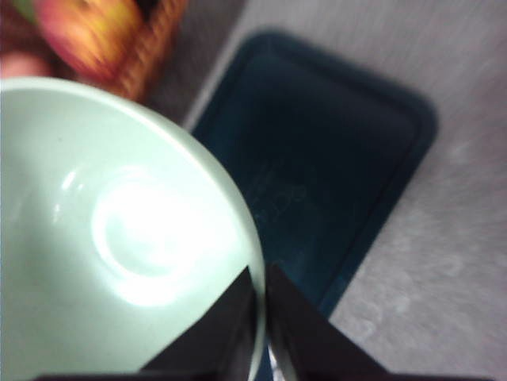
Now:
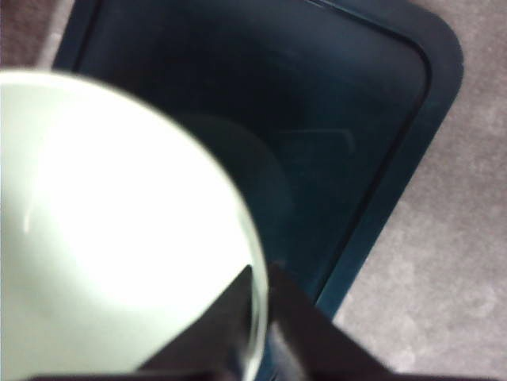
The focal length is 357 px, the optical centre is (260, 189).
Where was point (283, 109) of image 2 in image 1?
[334, 143]
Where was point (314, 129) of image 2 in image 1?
[352, 155]
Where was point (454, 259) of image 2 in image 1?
[435, 237]
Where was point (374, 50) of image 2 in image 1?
[388, 113]
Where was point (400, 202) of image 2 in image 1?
[402, 200]
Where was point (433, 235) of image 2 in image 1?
[422, 221]
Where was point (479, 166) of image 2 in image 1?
[449, 181]
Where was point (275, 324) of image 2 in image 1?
on the gripper
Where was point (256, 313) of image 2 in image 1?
moved
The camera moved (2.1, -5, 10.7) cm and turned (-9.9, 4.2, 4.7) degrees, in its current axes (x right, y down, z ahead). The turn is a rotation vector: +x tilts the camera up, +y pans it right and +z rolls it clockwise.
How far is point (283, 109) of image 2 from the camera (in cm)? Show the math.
Same point in image 1: (334, 143)
Lens distortion: small
With the camera's turn undone = (334, 143) rotated by (9.9, -4.2, -4.7) degrees = (303, 74)
Parallax in y = 74 - 109 = -35 px
Pixels from centre = 74 - 189 = -115 px
Depth = (focal length × move down - pixels from centre × move ahead) / parallax = (357 × (-5) - (-115) × 10.7) / (-35) = (-1785 - (-1230.5)) / (-35) = -554.5 / (-35) = 15.8 cm
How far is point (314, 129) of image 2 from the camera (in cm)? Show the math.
Same point in image 1: (352, 155)
Lens distortion: small
With the camera's turn undone = (352, 155) rotated by (9.9, -4.2, -4.7) degrees = (321, 86)
Parallax in y = 86 - 129 = -43 px
Pixels from centre = 86 - 189 = -103 px
Depth = (focal length × move down - pixels from centre × move ahead) / parallax = (357 × (-5) - (-103) × 10.7) / (-43) = (-1785 - (-1102.1)) / (-43) = -682.9 / (-43) = 15.9 cm
